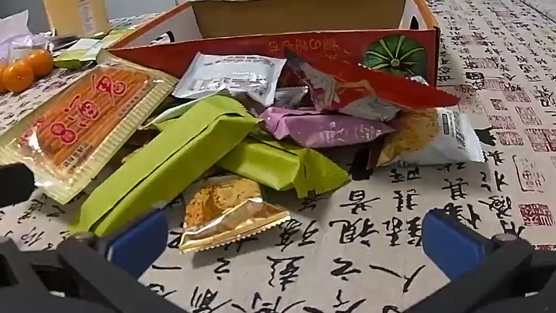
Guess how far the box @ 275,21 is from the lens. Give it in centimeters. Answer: 55.6
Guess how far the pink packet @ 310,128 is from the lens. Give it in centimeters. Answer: 24.8
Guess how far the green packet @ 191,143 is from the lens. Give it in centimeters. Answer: 23.3
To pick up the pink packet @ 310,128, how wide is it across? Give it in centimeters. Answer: 2.2
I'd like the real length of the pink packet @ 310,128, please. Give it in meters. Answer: 0.084
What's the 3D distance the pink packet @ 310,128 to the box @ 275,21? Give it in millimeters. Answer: 344
